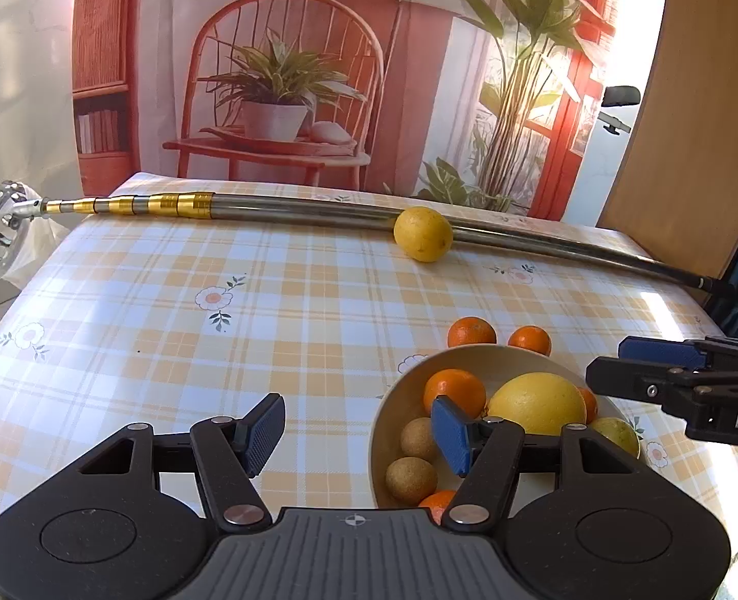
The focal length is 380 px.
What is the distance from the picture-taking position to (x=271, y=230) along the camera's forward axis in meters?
0.394

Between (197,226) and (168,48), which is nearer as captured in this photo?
(197,226)

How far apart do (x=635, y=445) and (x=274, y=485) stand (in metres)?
0.220

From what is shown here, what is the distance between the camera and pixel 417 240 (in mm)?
364

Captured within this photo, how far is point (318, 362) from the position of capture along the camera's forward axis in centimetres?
26.2

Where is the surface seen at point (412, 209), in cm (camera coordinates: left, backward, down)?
(-4.4, -37.6, -9.0)

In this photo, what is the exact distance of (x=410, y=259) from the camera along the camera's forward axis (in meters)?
0.393

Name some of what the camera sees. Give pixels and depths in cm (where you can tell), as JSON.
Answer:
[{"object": "telescopic metal pole", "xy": [287, 210], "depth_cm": 39.9}, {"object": "large yellow citrus", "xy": [537, 402], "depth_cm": 19.2}, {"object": "small lemon", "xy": [616, 434]}, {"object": "checked tablecloth", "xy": [158, 323], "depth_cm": 26.0}, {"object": "cream bowl", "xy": [389, 410], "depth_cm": 20.7}]

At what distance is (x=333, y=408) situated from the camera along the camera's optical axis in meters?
0.232

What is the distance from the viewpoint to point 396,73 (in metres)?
0.673

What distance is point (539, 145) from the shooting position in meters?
0.753

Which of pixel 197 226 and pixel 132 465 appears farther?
pixel 197 226

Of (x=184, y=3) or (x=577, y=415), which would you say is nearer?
(x=577, y=415)

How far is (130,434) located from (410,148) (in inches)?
31.53

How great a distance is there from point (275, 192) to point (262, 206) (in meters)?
0.098

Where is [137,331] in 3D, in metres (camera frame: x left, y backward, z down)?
(0.173, -0.249, 0.023)

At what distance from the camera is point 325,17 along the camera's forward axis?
59.0cm

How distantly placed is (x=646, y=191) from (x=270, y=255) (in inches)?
28.91
